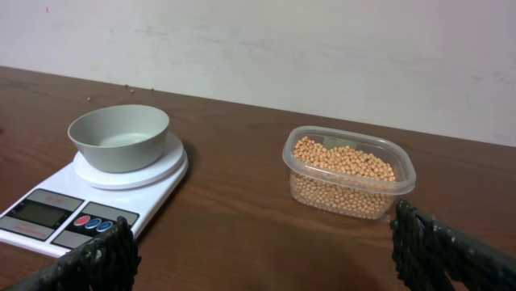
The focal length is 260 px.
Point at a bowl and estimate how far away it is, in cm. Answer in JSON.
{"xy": [117, 134], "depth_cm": 38.5}
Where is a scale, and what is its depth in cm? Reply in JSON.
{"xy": [70, 208], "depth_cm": 29.3}
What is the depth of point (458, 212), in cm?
36.2
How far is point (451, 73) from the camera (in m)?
0.511
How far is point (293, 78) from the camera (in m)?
0.583
